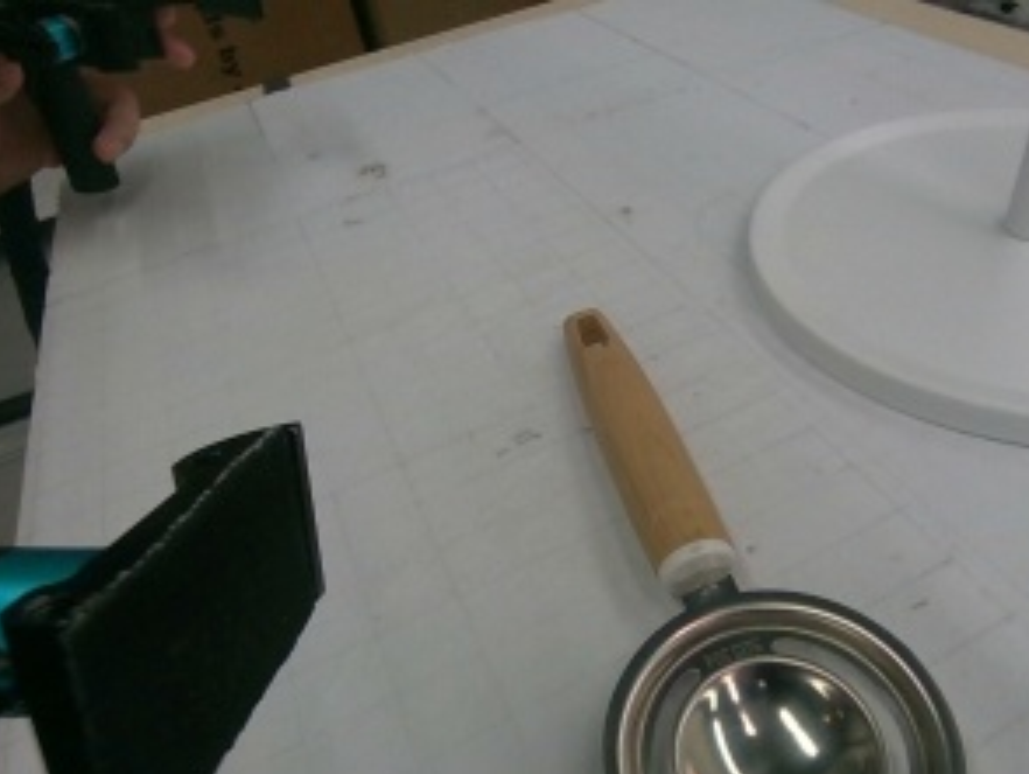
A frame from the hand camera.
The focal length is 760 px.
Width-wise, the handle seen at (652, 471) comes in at 2 centimetres.
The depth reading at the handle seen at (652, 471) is 21 centimetres.
